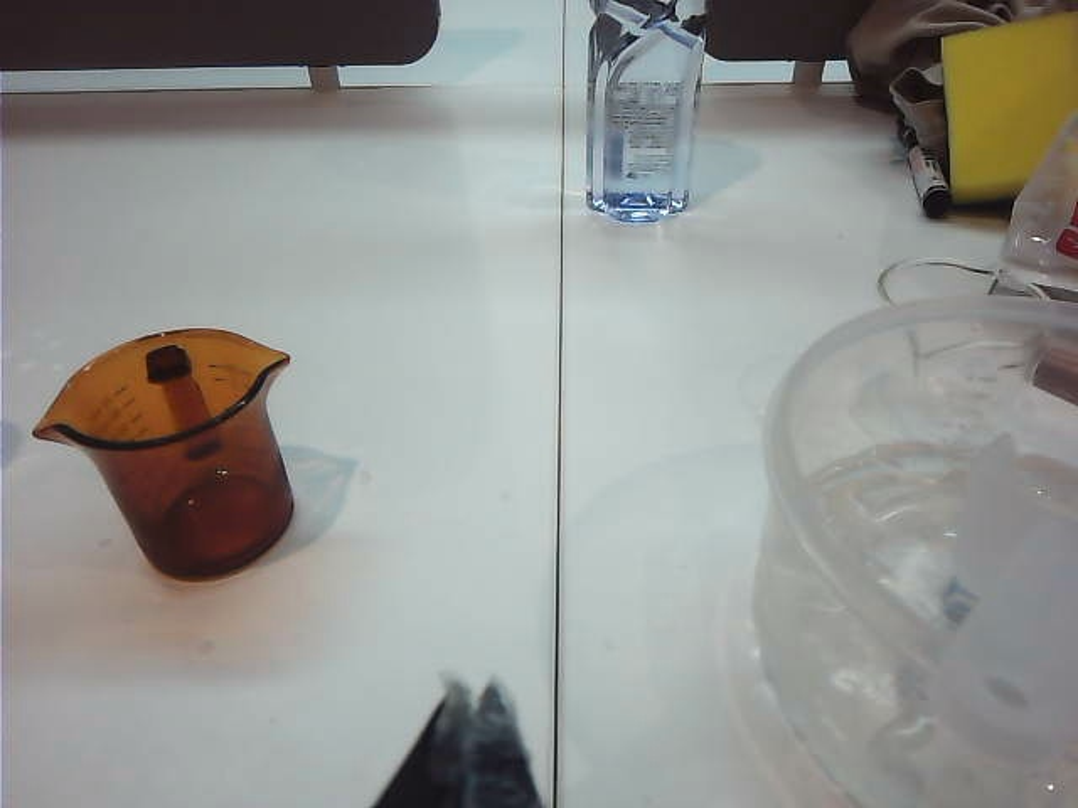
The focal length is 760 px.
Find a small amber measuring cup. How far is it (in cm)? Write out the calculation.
Position in the image: (165, 411)
Opposite edges: (117, 346), (282, 529)
Size in pixels = √((282 − 117)² + (529 − 346)²) = 246 px
True size ≈ 7.7 cm
Distance = focal length × true size / size in pixels = 760 × 7.7 / 246 = 23.8 cm
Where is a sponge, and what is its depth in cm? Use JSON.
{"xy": [1008, 74], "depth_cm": 43.0}
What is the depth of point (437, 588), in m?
0.24
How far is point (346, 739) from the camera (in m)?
0.21
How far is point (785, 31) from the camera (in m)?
0.60
